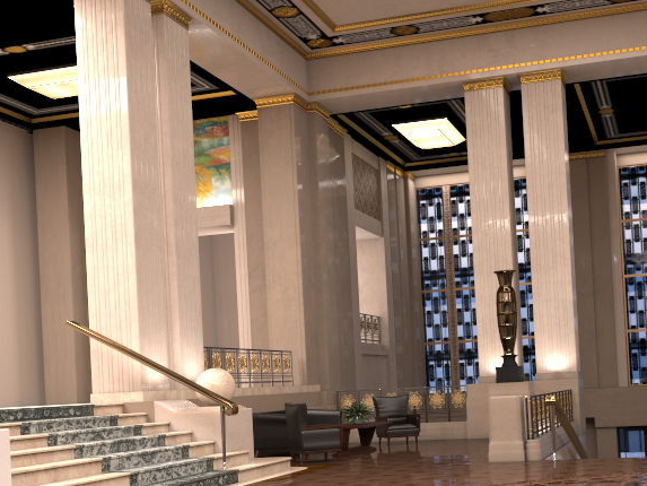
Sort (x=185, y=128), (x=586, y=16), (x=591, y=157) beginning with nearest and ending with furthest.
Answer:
(x=185, y=128) → (x=586, y=16) → (x=591, y=157)

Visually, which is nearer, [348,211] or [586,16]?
[586,16]

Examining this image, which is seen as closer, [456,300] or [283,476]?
[283,476]

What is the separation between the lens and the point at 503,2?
1705 cm

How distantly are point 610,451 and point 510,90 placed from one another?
9.13m

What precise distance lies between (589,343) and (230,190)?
375 inches

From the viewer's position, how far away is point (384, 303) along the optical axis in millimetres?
23148

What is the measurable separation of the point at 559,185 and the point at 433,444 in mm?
5062

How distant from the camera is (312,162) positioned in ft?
62.3

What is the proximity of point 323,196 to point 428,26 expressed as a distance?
3.62m

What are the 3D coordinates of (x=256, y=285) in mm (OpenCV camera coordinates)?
(-1259, 818, 19097)

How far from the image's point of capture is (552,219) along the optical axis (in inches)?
683

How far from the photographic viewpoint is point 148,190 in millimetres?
13163

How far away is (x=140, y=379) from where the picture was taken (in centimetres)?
1243

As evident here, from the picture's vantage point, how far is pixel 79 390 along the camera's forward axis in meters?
19.5

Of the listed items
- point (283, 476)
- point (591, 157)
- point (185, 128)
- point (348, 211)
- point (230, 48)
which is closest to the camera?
point (283, 476)

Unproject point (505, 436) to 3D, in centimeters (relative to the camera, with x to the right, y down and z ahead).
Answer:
(223, 237, 1193)

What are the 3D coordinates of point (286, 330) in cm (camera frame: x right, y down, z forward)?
(-67, 159, 1803)

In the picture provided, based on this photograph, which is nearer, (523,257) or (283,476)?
(283,476)

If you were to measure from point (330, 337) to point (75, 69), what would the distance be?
6.37m

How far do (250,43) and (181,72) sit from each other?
97.3 inches

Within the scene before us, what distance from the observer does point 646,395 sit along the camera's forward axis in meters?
22.4

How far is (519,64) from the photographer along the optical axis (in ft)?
58.1
